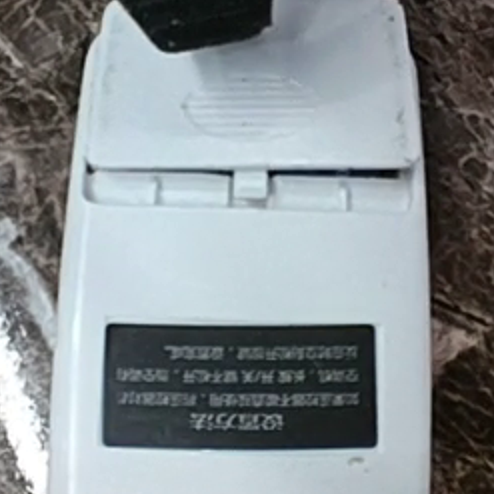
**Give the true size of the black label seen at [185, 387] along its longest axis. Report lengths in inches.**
1.4 in

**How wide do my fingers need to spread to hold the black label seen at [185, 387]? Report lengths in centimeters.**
1.7 cm

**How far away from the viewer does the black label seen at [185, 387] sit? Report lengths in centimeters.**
8.9 cm

